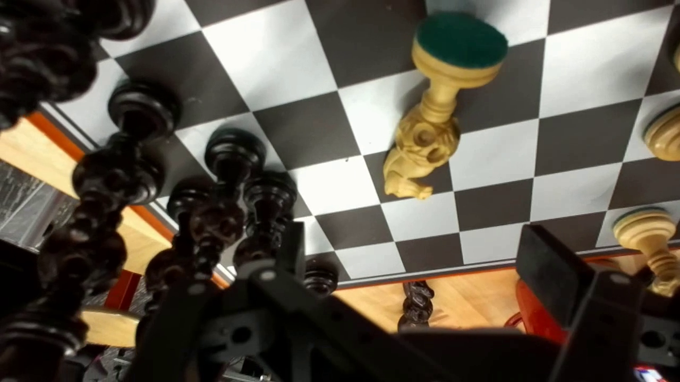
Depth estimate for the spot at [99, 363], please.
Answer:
It's roughly 227.7 centimetres from the lens.
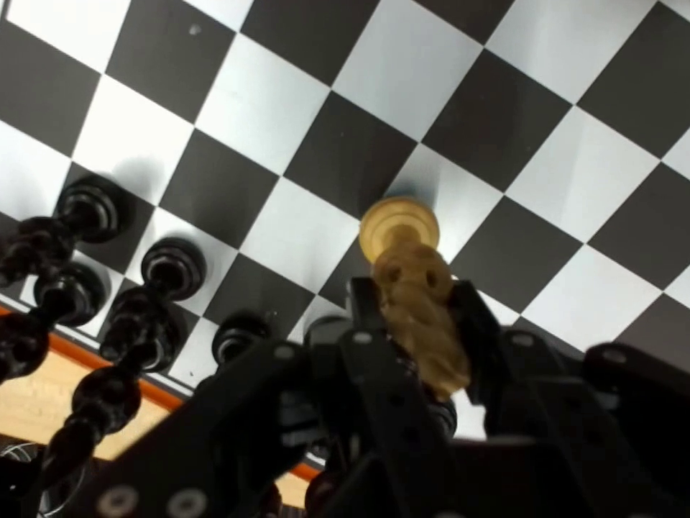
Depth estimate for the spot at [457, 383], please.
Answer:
It's roughly 13.8 centimetres from the lens.
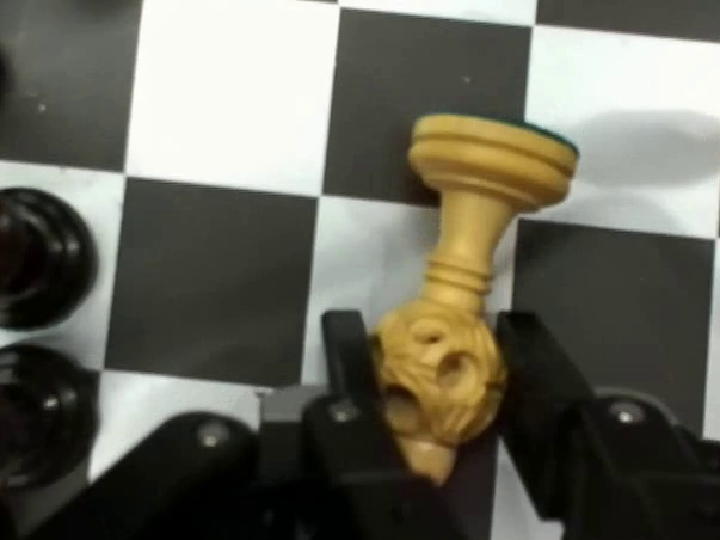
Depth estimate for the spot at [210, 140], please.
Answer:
It's roughly 17.5 centimetres from the lens.
